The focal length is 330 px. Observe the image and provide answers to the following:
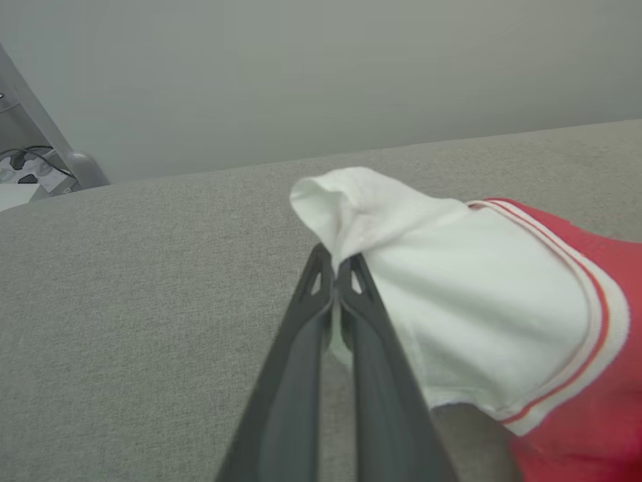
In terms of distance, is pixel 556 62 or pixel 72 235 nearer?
pixel 72 235

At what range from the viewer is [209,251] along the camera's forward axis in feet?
0.90

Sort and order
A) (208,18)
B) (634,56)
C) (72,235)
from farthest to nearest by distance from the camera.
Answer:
(634,56), (208,18), (72,235)

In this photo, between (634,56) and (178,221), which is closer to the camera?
(178,221)

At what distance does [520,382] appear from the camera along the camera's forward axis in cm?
12.4

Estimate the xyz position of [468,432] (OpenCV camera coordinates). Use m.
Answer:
(0.088, 0.114, 0.194)

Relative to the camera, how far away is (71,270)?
0.27m

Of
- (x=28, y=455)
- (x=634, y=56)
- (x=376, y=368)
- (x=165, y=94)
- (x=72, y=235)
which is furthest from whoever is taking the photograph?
(x=634, y=56)

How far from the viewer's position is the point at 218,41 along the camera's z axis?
428mm

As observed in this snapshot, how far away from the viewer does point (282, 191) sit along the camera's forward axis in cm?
32.2

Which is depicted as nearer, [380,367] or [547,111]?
[380,367]

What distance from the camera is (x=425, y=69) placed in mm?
504

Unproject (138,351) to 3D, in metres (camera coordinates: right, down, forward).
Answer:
(-0.125, 0.076, 0.224)

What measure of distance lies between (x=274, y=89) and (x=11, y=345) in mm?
438

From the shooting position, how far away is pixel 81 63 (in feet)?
1.39

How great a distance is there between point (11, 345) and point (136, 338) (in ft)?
0.31

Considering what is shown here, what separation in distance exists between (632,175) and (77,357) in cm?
54.3

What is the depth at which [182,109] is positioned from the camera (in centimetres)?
50.1

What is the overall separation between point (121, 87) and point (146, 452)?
478 millimetres

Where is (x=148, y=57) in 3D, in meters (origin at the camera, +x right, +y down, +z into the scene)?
(-0.237, -0.251, 0.432)

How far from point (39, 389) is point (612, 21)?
830 millimetres

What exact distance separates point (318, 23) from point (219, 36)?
13.5 cm

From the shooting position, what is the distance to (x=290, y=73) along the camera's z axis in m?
0.48
